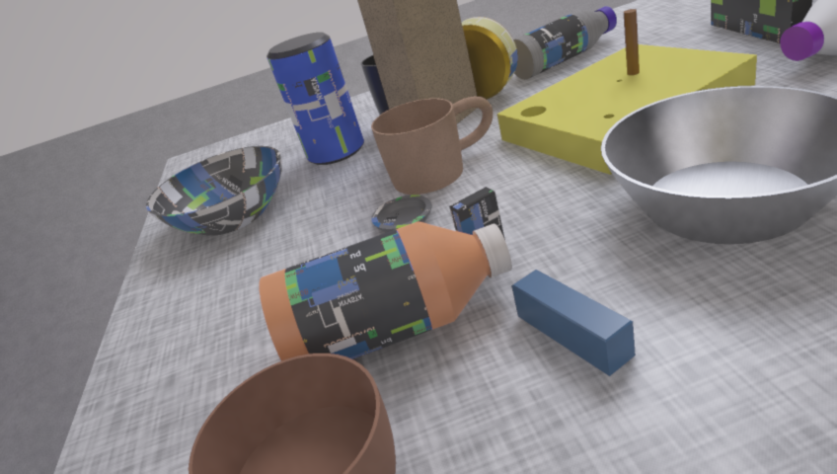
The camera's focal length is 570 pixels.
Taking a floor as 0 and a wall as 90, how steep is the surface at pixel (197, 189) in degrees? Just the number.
53
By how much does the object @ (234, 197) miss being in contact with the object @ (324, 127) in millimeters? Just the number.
38
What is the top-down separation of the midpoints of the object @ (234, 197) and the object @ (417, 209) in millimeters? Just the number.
193
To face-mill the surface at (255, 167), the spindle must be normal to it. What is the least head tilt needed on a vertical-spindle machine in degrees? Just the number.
55
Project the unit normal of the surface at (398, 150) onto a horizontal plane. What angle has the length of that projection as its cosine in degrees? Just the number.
2
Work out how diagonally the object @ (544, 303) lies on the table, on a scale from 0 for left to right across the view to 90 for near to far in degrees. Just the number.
56
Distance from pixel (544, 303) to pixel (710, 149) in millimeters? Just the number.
209
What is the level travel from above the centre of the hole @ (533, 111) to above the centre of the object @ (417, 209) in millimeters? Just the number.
157
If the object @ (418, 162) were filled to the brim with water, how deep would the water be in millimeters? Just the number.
55
